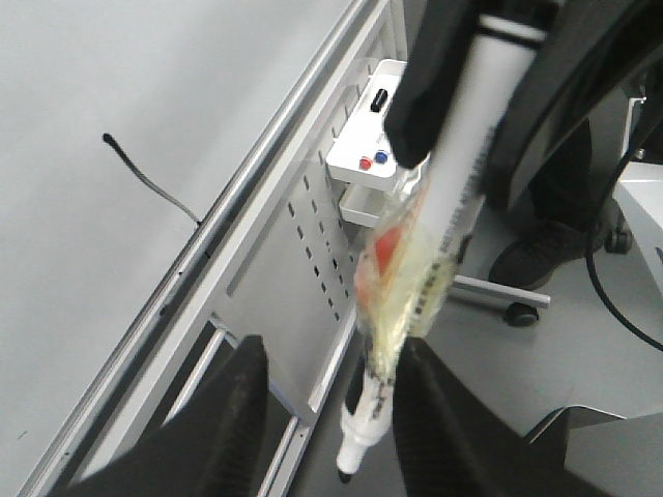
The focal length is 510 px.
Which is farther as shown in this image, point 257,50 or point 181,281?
point 257,50

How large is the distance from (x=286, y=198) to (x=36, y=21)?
310mm

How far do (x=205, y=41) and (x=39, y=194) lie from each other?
0.534 ft

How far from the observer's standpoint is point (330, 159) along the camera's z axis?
24.18 inches

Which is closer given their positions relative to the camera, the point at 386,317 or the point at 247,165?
the point at 386,317

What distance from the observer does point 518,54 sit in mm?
100

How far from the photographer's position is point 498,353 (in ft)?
3.709

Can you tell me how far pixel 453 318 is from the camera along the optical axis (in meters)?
1.201

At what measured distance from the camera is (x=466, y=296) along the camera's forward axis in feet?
4.006

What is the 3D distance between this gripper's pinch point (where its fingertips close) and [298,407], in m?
0.599

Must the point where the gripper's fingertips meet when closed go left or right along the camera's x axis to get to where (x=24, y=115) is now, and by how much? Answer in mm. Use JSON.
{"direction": "left", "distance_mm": 155}

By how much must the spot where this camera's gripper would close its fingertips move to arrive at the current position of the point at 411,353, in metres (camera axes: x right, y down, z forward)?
(0.017, -0.006, -0.006)

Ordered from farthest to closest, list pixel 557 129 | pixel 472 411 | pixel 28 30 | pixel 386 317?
1. pixel 28 30
2. pixel 386 317
3. pixel 557 129
4. pixel 472 411

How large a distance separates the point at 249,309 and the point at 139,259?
0.179 meters

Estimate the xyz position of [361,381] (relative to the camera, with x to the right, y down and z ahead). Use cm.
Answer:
(0.8, 4.3, 14.4)

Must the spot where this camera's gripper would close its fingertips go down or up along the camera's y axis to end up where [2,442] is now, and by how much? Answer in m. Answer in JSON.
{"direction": "down", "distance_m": 0.086}

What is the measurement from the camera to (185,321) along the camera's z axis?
416 millimetres

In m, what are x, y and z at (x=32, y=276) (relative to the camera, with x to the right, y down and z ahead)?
(-0.164, 0.027, 0.282)

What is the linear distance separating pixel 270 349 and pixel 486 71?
0.517 m

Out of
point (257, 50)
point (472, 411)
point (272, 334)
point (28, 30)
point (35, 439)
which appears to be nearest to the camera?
point (472, 411)

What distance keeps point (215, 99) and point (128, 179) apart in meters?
0.101

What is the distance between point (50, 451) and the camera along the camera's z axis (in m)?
0.316

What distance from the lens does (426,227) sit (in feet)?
0.386

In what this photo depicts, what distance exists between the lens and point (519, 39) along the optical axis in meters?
0.100

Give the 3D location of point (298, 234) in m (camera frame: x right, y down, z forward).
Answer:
(-0.039, 0.008, 0.591)

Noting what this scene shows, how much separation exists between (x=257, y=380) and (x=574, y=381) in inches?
44.05

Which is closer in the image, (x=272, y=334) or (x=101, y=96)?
(x=101, y=96)
